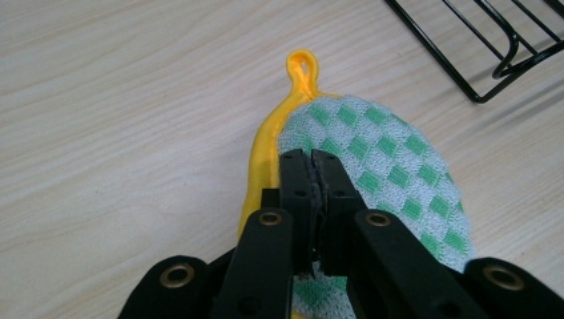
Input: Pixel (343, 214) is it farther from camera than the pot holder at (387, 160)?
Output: no
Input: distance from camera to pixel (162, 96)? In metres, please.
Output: The depth is 0.190 m.
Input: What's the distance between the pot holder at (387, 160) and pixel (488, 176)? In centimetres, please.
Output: About 8.4 cm.
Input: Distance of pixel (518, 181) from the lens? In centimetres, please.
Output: 16.9 cm from the camera.
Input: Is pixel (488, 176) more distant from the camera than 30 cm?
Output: no
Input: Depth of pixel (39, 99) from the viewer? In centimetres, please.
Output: I'd estimate 19.0 cm.
